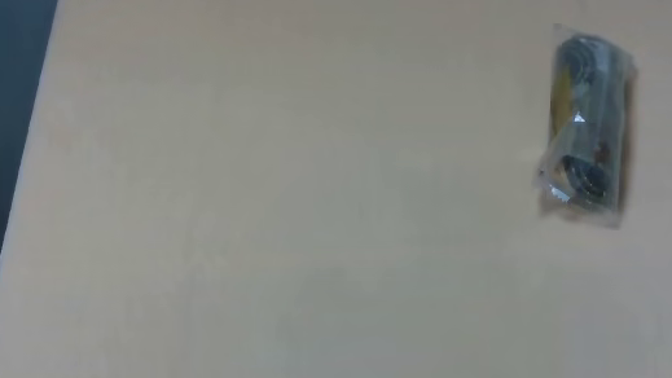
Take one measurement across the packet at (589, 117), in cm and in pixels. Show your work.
True size ≈ 10.4 cm
Opposite edges: (576, 216), (601, 38)
Apparent size = sqrt((601 - 576)^2 + (216 - 38)^2) = 180 px
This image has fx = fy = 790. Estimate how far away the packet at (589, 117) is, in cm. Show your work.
Depth = focal length * true size / apparent size = 790 * 10.4 / 180 = 45.6 cm
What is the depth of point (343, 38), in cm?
49.4
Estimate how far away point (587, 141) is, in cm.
42.1
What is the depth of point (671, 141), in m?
0.46
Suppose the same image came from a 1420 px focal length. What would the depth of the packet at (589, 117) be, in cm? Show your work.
Depth = focal length * true size / apparent size = 1420 * 10.4 / 180 = 82.0 cm
